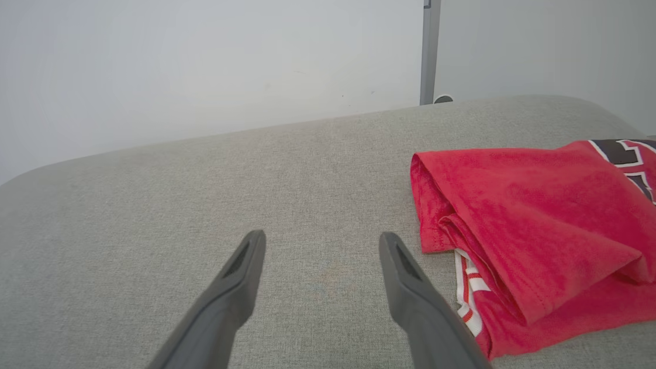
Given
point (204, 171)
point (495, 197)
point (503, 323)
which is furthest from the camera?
point (204, 171)

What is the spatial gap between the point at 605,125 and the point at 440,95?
380mm

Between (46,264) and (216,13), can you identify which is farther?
(216,13)

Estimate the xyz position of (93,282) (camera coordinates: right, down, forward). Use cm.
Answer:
(-23.0, 9.5, 26.3)

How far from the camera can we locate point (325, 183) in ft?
1.032

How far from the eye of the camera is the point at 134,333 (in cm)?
21.8

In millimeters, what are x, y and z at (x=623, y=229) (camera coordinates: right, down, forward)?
(192, 29, 183)

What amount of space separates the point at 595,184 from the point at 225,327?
25.7cm

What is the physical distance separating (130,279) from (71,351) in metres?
0.070

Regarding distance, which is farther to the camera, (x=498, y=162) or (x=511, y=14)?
(x=511, y=14)

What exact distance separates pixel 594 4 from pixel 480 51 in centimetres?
21.1

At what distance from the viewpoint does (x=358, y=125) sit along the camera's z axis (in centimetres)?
42.2

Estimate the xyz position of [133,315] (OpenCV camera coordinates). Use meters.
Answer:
(-0.167, 0.112, 0.229)

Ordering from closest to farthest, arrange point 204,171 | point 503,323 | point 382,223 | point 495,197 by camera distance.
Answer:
point 503,323 → point 495,197 → point 382,223 → point 204,171

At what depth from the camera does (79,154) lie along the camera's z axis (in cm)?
77.6

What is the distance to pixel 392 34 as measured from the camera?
581mm

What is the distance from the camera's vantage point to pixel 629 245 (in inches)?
6.92

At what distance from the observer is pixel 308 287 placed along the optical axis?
0.223 meters

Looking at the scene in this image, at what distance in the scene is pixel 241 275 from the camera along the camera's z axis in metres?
0.080

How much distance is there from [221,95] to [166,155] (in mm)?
268

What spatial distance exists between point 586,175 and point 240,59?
60.8 cm

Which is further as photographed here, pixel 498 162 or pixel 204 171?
pixel 204 171

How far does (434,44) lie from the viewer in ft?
2.007
